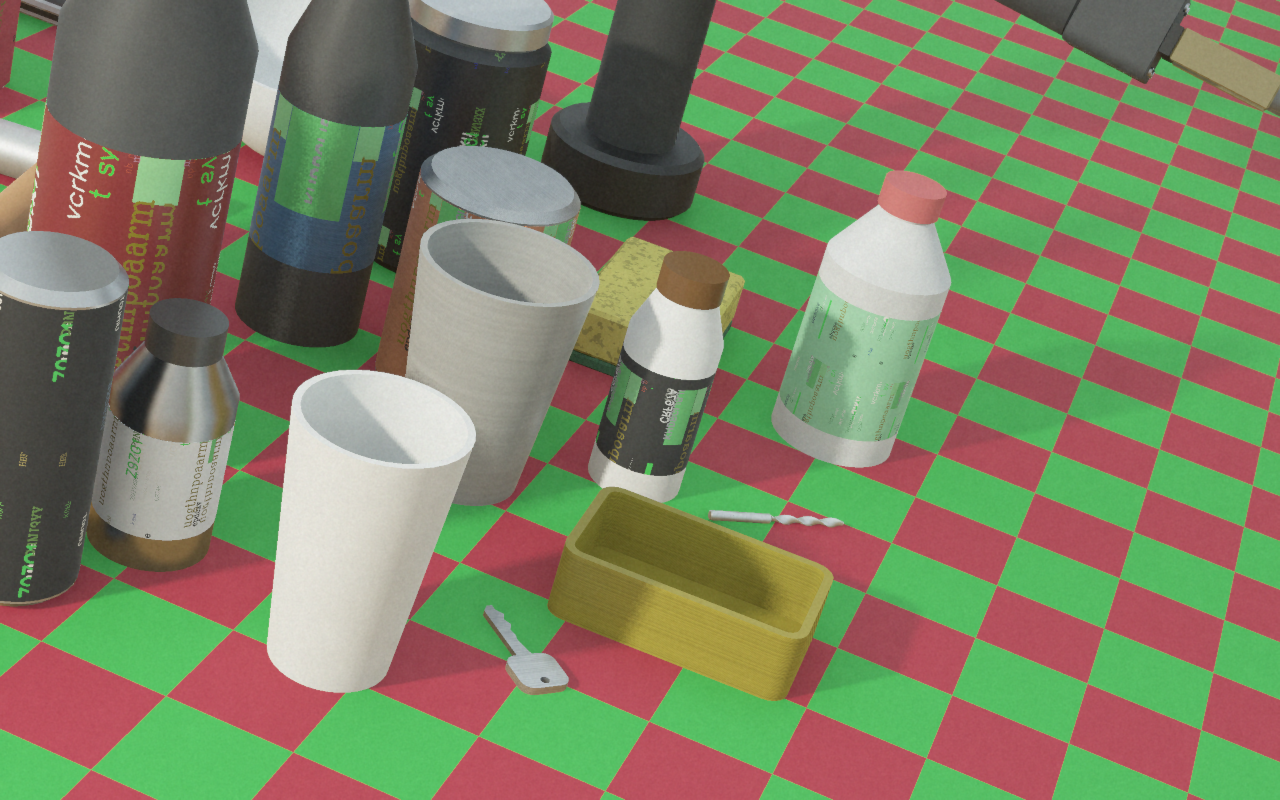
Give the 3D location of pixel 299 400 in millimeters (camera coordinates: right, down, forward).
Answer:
(-122, 0, 834)

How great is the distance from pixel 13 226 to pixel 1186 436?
24.58 inches

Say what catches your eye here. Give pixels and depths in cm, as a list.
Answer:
- key (525, 662): 91.0 cm

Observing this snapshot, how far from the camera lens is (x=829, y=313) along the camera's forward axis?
3.617 feet

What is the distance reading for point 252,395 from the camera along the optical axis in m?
1.042

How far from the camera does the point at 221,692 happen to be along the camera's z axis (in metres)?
0.850

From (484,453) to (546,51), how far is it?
25.7 centimetres

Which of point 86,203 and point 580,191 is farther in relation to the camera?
point 580,191

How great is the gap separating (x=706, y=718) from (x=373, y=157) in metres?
0.311

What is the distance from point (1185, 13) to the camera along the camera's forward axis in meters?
1.200

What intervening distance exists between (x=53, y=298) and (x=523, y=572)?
0.255m

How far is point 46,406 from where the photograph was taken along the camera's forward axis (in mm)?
818

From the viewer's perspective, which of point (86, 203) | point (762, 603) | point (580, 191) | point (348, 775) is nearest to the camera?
point (348, 775)

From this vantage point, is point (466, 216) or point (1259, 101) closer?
point (466, 216)

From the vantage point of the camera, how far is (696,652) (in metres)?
0.937

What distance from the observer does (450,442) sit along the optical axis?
860 millimetres

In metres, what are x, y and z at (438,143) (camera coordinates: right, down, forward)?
(-0.099, -0.126, 1.144)

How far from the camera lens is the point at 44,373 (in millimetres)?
811
